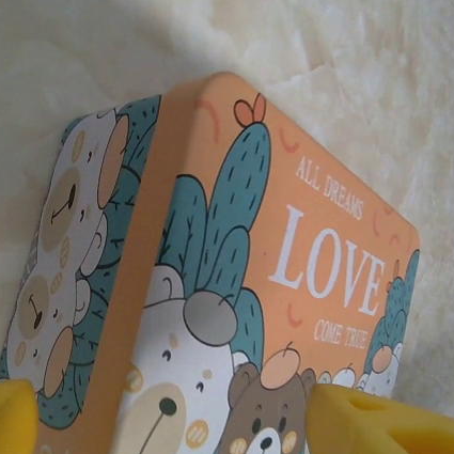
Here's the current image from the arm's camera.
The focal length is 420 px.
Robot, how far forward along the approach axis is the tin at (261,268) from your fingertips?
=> Roughly 1.6 in
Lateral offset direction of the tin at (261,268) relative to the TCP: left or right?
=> Right
